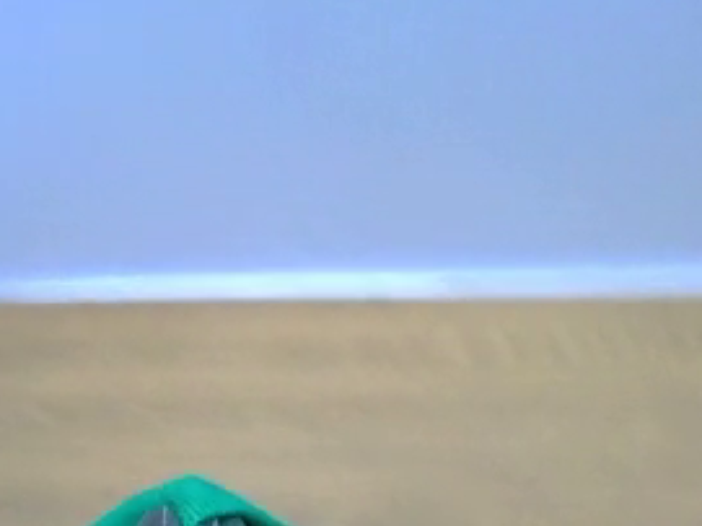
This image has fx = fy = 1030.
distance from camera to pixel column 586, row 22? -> Close to 26.9 in.
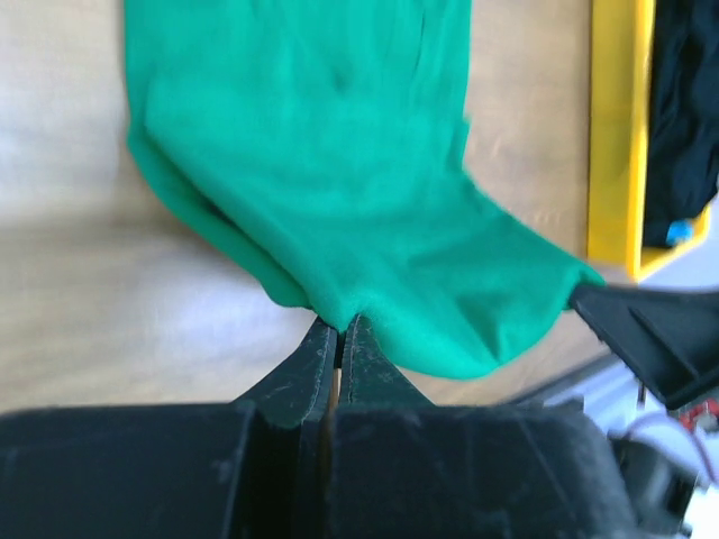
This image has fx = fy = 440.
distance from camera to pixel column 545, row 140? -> Close to 18.3 in.
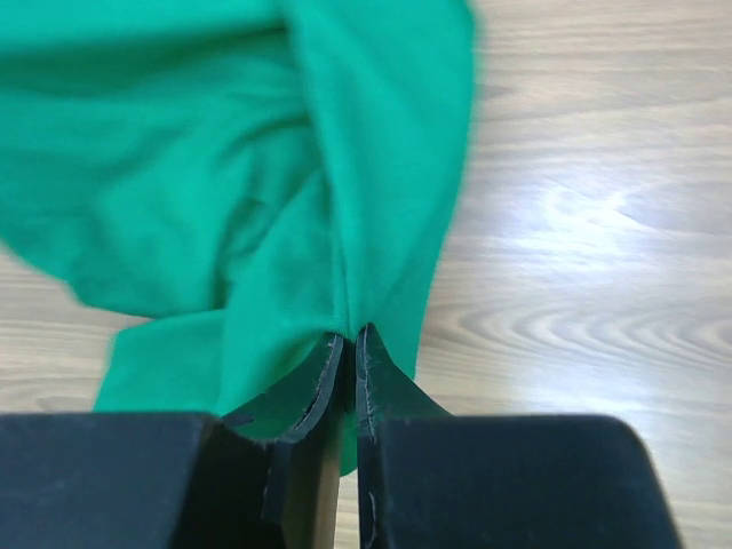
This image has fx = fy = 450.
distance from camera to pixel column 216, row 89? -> Close to 11.2 in.
